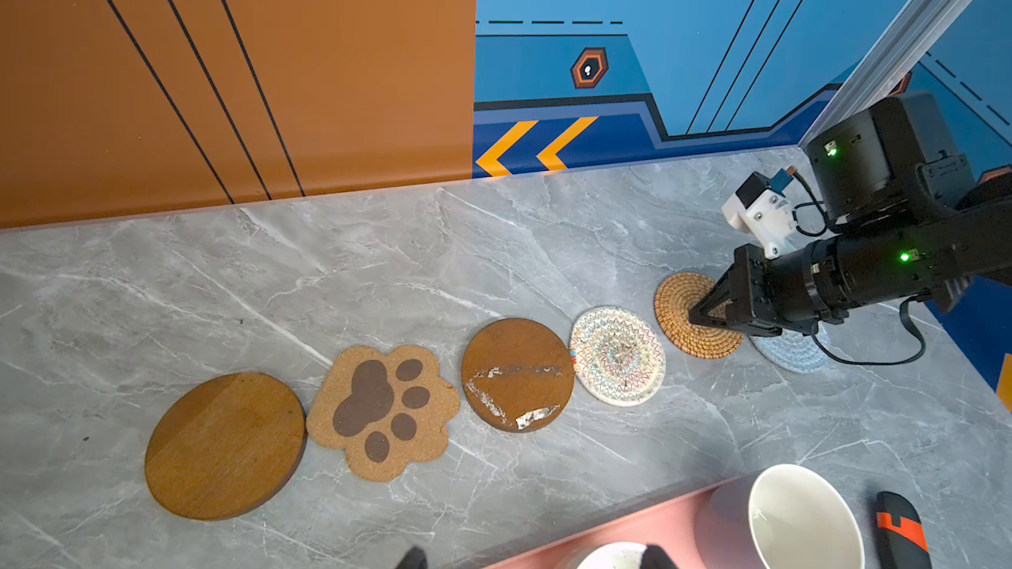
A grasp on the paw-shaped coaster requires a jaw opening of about 12 cm.
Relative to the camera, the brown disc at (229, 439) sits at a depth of 32 cm.
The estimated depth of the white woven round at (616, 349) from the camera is 42 cm.
